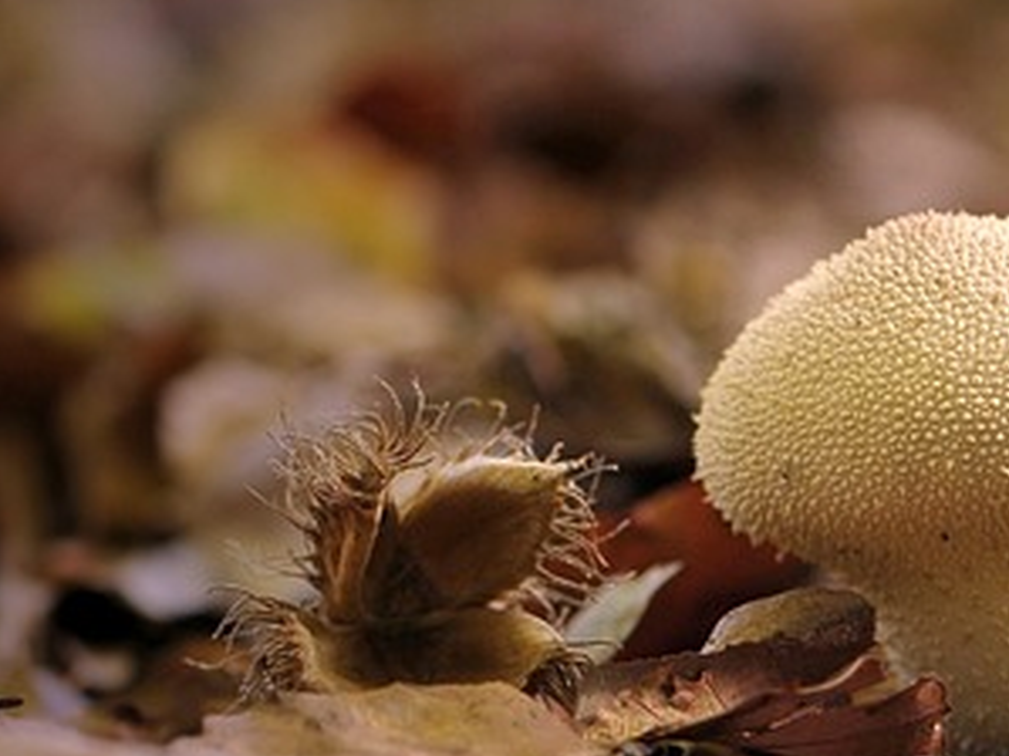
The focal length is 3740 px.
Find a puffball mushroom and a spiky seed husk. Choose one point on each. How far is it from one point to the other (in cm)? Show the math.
Puffball mushroom: pixel (953, 450), depth ~ 25.5 cm
Spiky seed husk: pixel (426, 561), depth ~ 26.8 cm
Difference across the image ~ 3.7 cm
Depth difference = 26.8 - 25.5 = 1.3 cm
Straight-line distance = sqrt(difference across the image**2 + depth difference**2) = sqrt(3.7**2 + 1.3**2) = 3.9 cm
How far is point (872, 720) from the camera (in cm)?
25.7
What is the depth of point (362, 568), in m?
0.265
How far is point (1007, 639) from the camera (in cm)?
27.1
